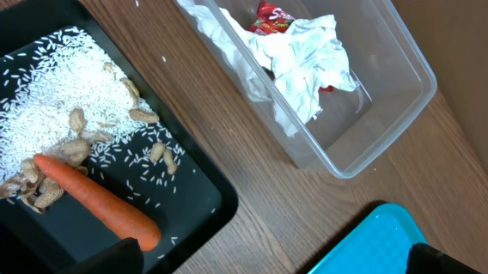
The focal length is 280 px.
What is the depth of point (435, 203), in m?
0.449
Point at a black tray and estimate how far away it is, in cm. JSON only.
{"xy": [52, 240], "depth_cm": 26.5}
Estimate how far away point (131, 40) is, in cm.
30.8
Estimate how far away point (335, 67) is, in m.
0.346
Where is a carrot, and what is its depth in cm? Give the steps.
Location: (126, 222)
Edge pixels: (34, 161), (157, 243)
Apparent size = √((157 − 34)² + (243 − 161)²) = 148 px
Real size ≈ 13.5 cm
Distance = focal length × real size / apparent size = 280 × 13.5 / 148 = 25.5 cm
